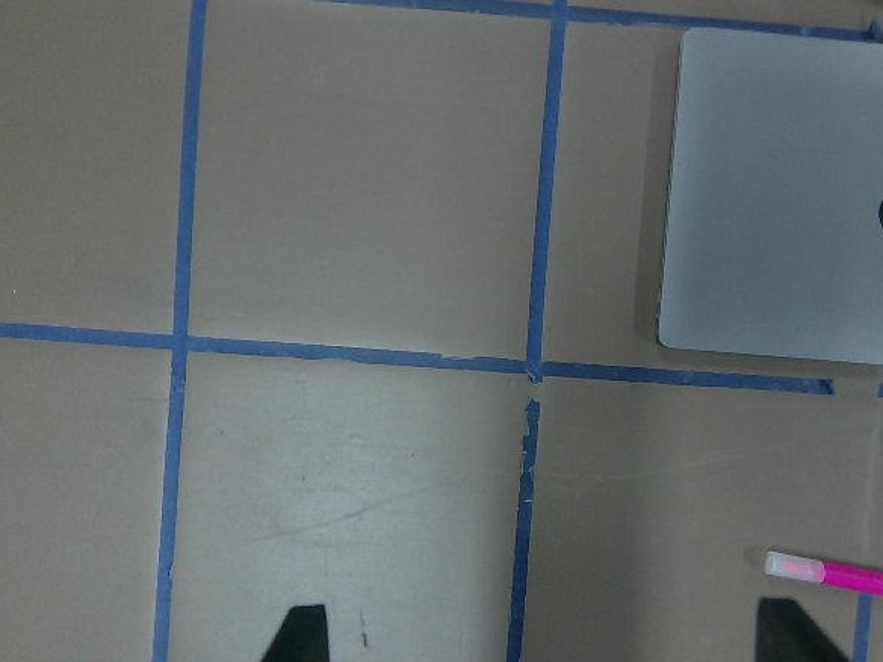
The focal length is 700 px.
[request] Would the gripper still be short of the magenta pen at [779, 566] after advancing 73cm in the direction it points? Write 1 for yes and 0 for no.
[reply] 0
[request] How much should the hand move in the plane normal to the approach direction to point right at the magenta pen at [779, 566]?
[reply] right by 18.9cm, down by 11.2cm
